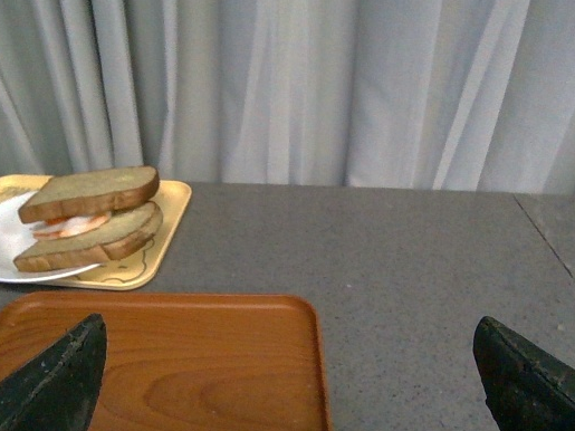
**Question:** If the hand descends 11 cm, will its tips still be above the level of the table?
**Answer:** yes

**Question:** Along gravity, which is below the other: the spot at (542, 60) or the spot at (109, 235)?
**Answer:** It's the spot at (109, 235).

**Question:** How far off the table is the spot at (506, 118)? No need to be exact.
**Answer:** It's 12 cm up.

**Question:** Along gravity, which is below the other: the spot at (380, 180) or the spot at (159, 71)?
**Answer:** The spot at (380, 180) is lower.

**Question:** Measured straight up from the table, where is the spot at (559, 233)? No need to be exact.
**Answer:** It's 0 cm up.

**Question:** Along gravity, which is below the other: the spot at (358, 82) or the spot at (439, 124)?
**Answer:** The spot at (439, 124) is lower.

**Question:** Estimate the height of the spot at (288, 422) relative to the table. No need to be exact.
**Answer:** It's 0 cm up.

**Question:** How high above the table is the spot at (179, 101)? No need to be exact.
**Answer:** Its height is 12 cm.

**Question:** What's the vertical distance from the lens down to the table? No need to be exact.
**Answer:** The camera is at 32 cm.

